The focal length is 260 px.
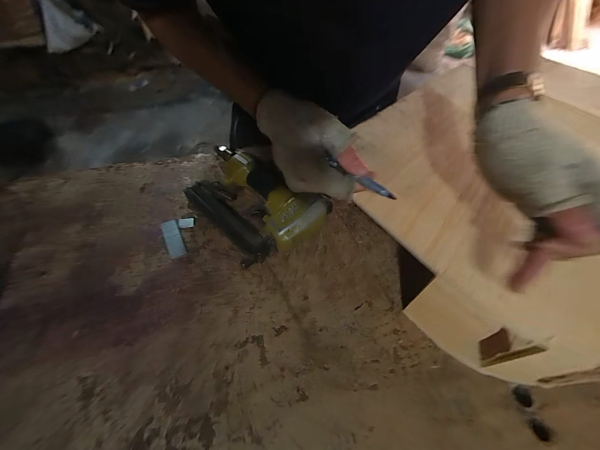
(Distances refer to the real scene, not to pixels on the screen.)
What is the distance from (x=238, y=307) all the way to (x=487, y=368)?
0.312 metres

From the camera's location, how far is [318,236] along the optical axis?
43.3cm

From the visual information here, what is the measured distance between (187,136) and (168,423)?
5.774ft

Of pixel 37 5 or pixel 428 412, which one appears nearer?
pixel 428 412

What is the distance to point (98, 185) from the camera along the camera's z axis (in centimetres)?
46.4

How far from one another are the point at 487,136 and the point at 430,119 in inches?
8.83

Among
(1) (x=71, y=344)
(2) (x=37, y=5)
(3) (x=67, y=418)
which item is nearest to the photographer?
(3) (x=67, y=418)

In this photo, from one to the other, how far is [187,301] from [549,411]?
45.9 centimetres

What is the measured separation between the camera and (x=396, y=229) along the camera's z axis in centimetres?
30.3

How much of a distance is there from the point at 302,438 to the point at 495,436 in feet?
0.693

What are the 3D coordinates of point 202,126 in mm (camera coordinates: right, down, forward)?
(-676, -684, 1845)

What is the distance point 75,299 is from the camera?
362mm

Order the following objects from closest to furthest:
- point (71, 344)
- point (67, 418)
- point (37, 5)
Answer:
point (67, 418) < point (71, 344) < point (37, 5)

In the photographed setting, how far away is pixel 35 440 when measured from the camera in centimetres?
26.7

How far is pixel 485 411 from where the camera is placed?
30.2 cm

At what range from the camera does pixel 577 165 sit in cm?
19.3

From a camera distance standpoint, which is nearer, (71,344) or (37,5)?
(71,344)

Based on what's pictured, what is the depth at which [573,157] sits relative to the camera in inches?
7.68

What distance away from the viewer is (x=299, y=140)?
0.255 m

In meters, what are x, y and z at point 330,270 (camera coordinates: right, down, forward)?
(0.046, 0.068, 0.398)

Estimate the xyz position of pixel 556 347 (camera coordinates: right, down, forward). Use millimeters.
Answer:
(227, 108, 234)

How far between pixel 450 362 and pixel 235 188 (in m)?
0.412

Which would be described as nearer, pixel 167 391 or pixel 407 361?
pixel 167 391
